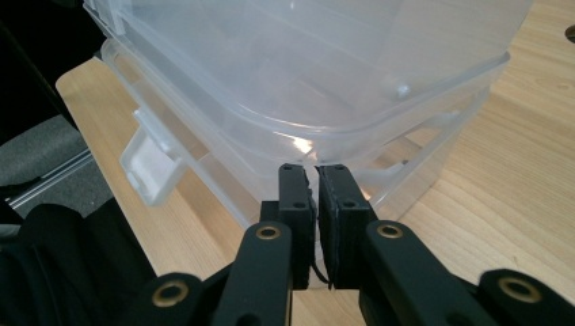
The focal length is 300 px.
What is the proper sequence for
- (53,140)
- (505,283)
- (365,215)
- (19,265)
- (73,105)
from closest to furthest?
(505,283) < (365,215) < (19,265) < (73,105) < (53,140)

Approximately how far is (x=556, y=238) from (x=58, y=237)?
461 millimetres

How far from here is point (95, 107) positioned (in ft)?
1.380

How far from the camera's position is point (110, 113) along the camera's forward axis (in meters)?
0.407

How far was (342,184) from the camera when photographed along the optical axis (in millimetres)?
88

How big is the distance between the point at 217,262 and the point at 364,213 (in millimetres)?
213

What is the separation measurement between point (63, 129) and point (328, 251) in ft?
5.277

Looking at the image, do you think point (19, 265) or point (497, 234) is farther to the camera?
point (19, 265)

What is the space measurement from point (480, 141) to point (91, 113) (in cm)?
48.4

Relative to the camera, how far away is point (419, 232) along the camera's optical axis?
0.242 metres

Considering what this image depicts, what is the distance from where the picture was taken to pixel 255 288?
5.2 centimetres

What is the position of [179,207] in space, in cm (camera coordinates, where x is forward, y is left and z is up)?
(29.8, 10.8, -4.5)

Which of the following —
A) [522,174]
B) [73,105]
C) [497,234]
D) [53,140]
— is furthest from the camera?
[53,140]

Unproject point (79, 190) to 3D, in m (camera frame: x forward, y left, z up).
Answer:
(1.224, 0.867, -0.116)

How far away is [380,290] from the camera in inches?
2.51

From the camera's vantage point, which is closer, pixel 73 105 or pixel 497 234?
pixel 497 234

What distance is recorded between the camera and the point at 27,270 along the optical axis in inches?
10.73

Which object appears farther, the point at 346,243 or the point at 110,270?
the point at 110,270

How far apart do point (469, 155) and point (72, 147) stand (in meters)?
1.570

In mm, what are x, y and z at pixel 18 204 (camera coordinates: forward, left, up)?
(1237, 1134, -175)

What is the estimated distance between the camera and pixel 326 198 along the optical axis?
0.086 meters

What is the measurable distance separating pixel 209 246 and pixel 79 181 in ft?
4.223

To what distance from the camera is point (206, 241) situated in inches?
10.67
